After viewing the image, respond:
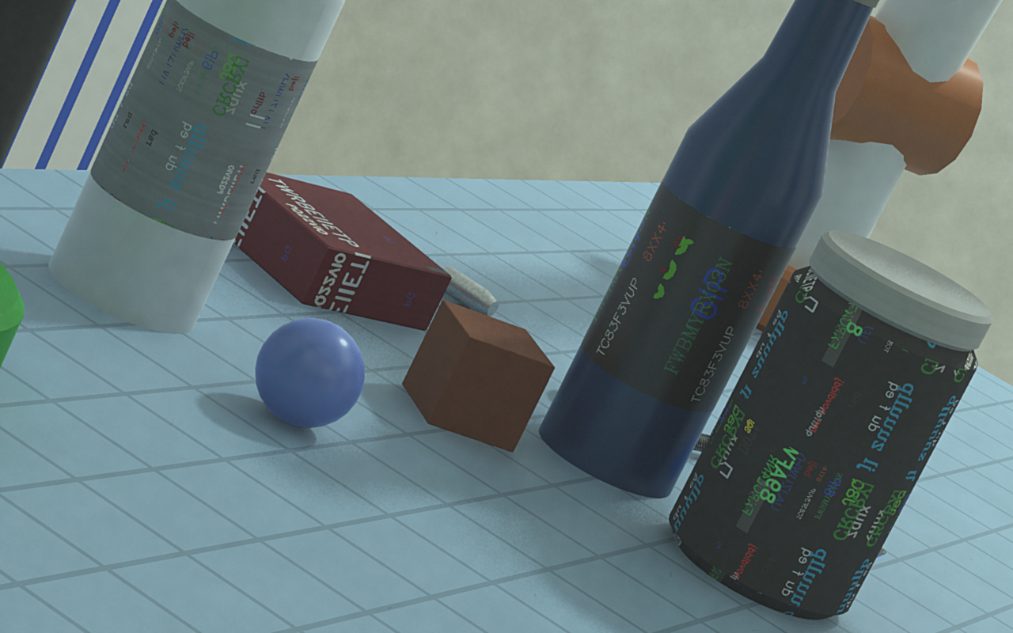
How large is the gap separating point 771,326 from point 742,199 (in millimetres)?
56

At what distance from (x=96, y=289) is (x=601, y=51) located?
2.632 metres

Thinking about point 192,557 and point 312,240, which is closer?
point 192,557

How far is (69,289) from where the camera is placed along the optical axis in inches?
46.43

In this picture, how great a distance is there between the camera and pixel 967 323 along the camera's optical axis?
1184mm

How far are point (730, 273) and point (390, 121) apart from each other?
2685 mm

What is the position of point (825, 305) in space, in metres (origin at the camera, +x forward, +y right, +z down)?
(1.184, 0.119, -0.004)

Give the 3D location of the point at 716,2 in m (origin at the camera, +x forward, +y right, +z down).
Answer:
(3.705, 0.246, -0.367)

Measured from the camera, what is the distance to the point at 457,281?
55.97 inches

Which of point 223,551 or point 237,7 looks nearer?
point 223,551

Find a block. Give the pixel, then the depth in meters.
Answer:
(477, 376), 1.228 meters

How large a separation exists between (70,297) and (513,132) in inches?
105.21

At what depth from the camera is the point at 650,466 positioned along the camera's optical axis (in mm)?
1266

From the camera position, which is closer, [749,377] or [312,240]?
[749,377]

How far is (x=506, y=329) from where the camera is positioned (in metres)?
1.255

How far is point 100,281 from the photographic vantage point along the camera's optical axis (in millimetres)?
1173

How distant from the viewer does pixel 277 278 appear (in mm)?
1319

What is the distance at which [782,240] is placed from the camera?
4.092 ft

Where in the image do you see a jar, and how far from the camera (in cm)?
[829,426], 118.4 cm
